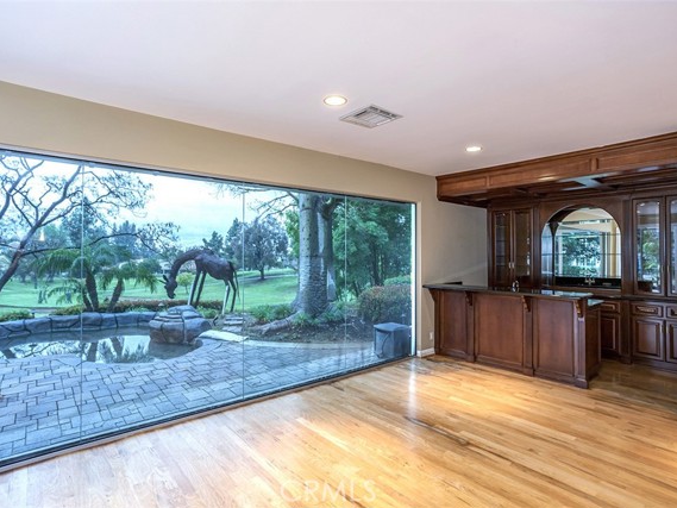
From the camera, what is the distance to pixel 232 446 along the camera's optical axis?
2782 millimetres

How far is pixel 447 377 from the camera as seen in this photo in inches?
170

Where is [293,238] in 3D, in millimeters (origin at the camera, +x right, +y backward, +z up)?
(-500, -4155, 172)

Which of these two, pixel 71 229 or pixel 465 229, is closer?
pixel 71 229

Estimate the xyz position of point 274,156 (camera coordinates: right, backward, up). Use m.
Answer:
(-0.63, -3.68, 0.96)

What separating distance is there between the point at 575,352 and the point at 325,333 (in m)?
2.77

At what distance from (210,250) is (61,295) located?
117 cm

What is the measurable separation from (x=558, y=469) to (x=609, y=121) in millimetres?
2698

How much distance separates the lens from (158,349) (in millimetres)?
3286

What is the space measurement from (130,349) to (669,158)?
5.02m

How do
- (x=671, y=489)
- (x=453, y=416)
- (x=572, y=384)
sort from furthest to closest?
(x=572, y=384), (x=453, y=416), (x=671, y=489)

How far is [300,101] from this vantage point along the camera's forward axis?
2699 millimetres

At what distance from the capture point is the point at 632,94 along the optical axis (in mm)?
2558

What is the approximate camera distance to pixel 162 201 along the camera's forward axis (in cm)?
320

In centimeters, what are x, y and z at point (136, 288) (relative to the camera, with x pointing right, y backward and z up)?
(-167, -311, -29)

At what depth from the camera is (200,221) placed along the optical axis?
11.2ft

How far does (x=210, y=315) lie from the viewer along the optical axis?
3542 mm

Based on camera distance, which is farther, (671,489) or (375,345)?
(375,345)

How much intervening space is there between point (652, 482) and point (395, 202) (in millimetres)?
3633

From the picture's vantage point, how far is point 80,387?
286cm

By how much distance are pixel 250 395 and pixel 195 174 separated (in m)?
2.17

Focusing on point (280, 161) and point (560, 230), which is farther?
point (560, 230)

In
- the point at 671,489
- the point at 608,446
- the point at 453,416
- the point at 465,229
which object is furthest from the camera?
the point at 465,229
